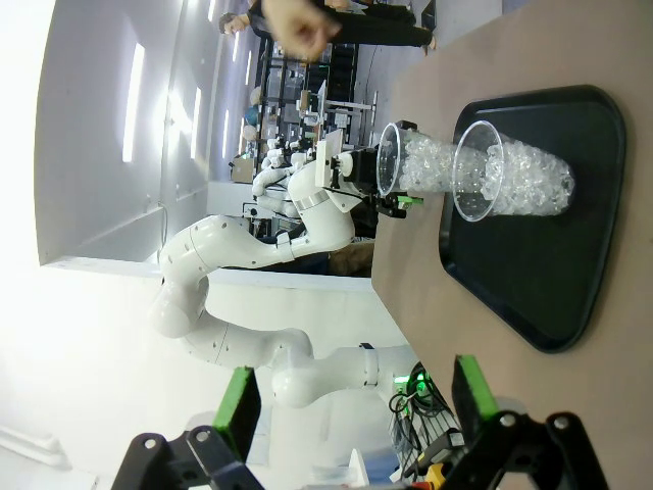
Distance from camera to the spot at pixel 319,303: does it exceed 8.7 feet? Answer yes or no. no
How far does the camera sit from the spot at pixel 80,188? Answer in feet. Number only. 7.5
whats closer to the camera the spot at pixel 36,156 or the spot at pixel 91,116 spot at pixel 36,156
